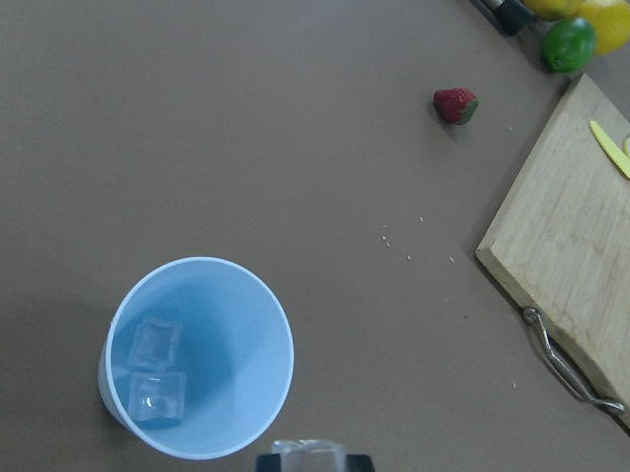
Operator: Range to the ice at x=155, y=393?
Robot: 26.0 cm
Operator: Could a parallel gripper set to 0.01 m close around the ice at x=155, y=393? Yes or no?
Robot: no
